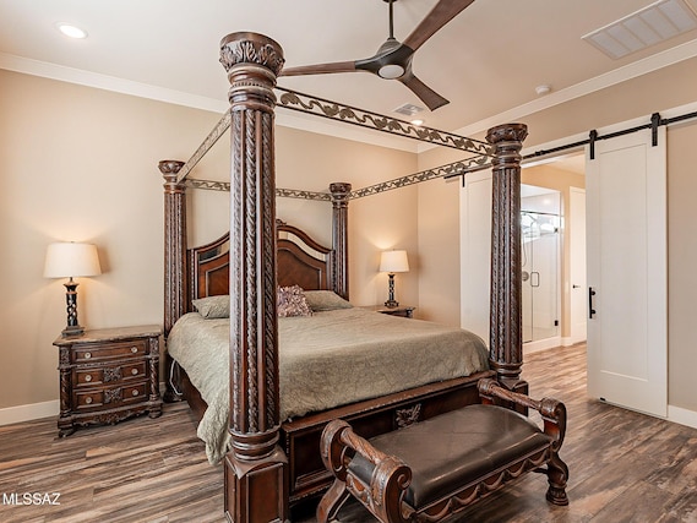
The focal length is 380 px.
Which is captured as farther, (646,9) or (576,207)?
(576,207)

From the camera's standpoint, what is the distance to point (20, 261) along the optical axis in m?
3.22

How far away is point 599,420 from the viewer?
3.26m

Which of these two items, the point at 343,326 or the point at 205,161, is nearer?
the point at 343,326

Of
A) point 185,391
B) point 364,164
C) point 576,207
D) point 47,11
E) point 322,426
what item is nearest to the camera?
point 322,426

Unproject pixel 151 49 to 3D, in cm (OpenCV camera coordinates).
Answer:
(-162, -174, 308)

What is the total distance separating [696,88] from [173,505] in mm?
4810

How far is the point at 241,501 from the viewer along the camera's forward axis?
1.65 m

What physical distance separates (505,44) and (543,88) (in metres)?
1.06

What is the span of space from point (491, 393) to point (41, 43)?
4269mm

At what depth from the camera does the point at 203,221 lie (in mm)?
4046

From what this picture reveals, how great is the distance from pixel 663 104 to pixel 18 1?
4.99m

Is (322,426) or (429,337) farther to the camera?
(429,337)

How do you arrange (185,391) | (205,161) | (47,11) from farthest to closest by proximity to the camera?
(205,161), (185,391), (47,11)

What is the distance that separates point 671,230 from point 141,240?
190 inches

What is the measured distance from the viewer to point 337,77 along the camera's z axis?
3.61m

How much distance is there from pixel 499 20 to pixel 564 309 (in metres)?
4.83

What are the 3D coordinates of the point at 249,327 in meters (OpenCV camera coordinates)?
(-0.44, 0.30, 1.68)

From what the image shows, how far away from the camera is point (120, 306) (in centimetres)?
362

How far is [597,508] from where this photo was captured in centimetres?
206

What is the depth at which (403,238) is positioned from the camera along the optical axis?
18.4 ft

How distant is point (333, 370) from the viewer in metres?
2.16

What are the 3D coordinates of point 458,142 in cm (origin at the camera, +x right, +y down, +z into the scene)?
(78, -84, 268)
